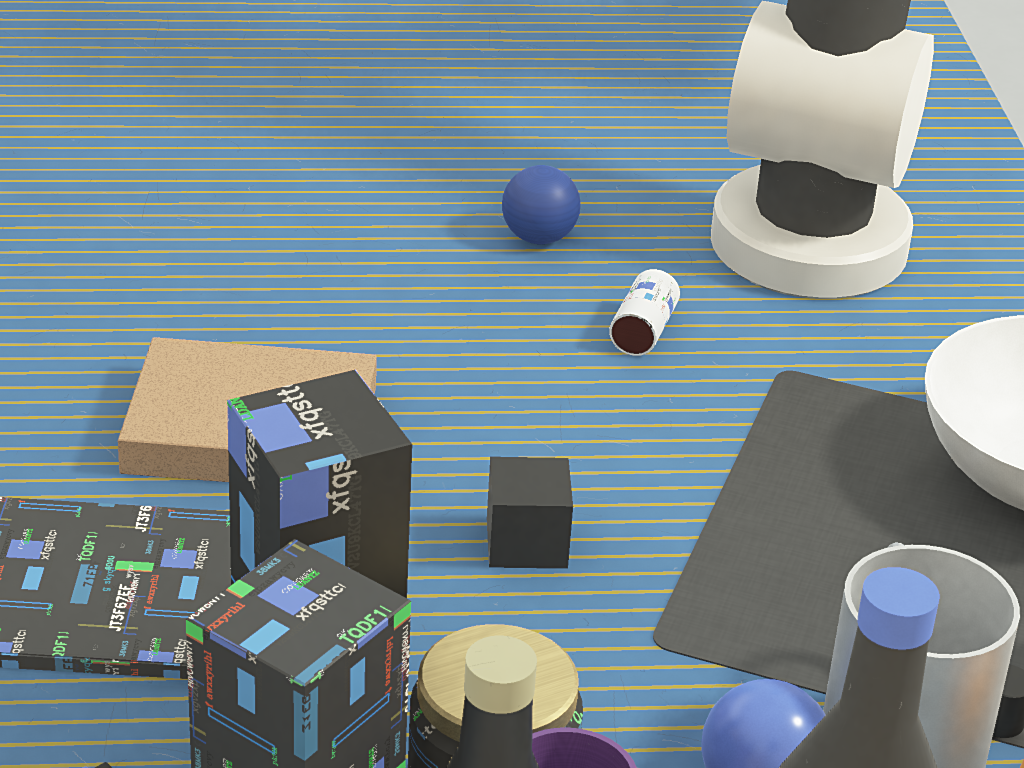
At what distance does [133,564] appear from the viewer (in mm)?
1368

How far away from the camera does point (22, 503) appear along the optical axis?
1.409 m

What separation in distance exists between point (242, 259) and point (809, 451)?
0.432 meters

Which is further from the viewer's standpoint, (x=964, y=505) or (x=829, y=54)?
(x=829, y=54)

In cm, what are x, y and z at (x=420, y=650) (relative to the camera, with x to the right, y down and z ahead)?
(-5.2, 15.1, 133.5)

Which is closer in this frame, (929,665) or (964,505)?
(929,665)

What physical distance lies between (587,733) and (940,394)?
46.6 centimetres

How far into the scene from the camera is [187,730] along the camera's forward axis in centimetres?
127.3

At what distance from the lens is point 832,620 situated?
4.507 feet

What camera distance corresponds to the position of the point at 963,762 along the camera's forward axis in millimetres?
1240

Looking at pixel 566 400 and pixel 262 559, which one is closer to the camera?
pixel 262 559

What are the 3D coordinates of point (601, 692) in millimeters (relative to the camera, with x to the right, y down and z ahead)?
(50, 172, 1315)

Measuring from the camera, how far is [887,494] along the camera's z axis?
1.476 m

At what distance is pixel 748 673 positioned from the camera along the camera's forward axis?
1.334 m

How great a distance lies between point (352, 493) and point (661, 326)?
48.3cm

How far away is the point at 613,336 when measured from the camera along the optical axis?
1.587m

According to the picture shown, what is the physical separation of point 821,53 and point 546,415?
0.316 m

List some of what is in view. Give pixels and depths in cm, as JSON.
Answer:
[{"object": "ball", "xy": [541, 204], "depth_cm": 166.5}]
